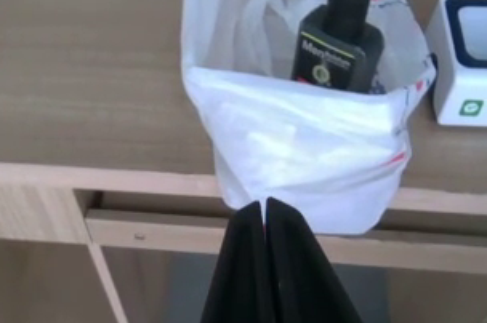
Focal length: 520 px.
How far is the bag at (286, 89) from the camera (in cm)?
36.8
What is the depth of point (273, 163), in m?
0.36
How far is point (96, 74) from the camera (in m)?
0.50
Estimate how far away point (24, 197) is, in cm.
49.6
